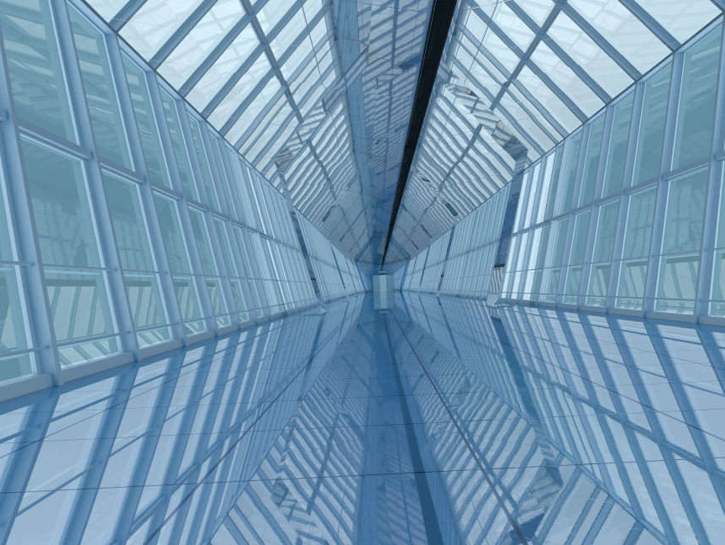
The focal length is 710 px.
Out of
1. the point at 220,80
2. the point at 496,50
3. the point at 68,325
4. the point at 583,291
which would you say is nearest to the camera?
the point at 496,50

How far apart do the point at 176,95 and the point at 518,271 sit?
36.1 feet

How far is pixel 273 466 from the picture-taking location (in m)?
3.12

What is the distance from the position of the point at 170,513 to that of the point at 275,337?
8.71 metres

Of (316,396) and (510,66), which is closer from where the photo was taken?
(316,396)

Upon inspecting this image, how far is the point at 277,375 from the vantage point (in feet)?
20.5

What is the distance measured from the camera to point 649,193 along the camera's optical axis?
1209 inches

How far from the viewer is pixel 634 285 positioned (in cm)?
2962

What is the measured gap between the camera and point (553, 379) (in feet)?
17.1

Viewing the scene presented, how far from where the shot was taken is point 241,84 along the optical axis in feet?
40.8

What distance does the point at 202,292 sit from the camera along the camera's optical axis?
12315mm

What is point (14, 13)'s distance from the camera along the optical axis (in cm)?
3485

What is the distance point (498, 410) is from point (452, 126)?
10978 millimetres

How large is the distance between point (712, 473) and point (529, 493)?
651mm

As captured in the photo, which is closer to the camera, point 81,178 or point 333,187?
point 333,187

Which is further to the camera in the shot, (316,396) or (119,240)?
(119,240)

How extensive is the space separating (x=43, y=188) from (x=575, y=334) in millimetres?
26306

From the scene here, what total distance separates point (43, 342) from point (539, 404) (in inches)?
162

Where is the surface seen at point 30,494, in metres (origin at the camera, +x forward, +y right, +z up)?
(2.88, -1.15, -0.73)

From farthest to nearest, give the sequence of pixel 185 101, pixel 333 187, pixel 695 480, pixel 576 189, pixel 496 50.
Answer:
pixel 333 187 > pixel 576 189 > pixel 185 101 > pixel 496 50 > pixel 695 480

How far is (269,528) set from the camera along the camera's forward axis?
2.36 meters

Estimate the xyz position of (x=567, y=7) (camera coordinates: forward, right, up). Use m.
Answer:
(8.35, 2.58, 3.18)

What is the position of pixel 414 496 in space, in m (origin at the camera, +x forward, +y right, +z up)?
(2.60, 0.17, -0.67)
